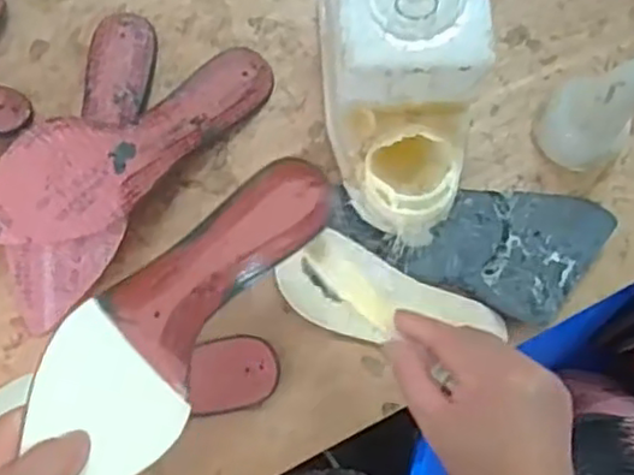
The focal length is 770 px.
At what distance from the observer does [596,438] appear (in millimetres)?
774

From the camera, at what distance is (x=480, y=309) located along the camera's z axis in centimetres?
59.3

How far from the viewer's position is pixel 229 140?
614 millimetres

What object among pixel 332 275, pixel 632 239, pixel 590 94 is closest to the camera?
pixel 332 275

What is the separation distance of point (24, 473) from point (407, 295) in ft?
1.081

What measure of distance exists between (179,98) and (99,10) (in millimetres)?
119

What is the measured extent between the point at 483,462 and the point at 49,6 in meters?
0.488

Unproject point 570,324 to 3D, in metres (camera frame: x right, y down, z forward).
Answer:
(0.250, 0.085, 0.771)

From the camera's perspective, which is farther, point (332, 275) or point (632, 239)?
point (632, 239)

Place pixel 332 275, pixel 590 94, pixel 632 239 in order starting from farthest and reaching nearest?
pixel 632 239 > pixel 590 94 > pixel 332 275

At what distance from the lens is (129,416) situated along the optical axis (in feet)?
1.338

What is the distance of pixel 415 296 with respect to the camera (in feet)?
1.948

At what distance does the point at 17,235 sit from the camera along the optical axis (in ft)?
1.836

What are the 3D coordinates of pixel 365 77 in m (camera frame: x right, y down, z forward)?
(0.032, -0.105, 0.506)

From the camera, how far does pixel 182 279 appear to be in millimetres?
456

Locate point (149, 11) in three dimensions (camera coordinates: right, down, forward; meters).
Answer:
(-0.139, -0.188, 0.632)

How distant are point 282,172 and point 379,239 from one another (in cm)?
13.9

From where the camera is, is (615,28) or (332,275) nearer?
(332,275)

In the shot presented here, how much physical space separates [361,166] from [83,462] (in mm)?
295

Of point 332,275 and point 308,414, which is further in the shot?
point 308,414

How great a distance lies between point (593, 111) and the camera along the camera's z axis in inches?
21.67

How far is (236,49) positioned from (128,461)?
0.350m

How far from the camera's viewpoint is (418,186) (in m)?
0.584
